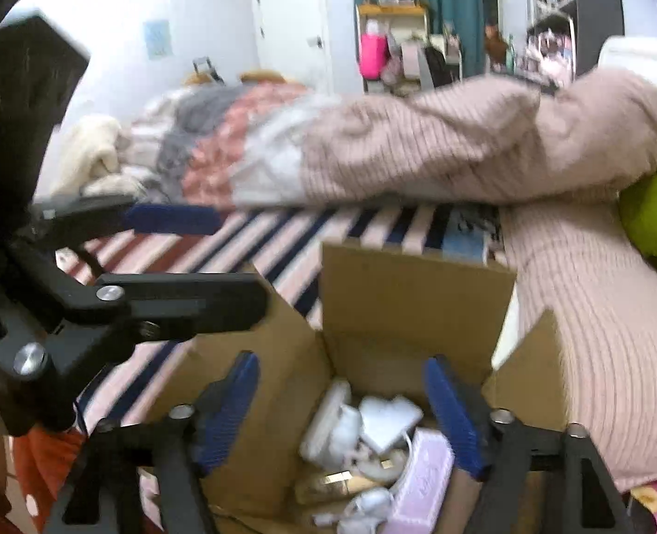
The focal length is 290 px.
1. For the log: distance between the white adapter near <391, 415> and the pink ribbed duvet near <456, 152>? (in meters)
0.342 m
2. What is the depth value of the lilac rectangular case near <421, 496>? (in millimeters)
157 mm
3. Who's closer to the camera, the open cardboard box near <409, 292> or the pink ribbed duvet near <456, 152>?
the open cardboard box
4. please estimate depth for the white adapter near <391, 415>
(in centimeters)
21.2 cm
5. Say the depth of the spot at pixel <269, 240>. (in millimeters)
479 mm
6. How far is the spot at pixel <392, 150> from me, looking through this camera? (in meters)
0.410 m
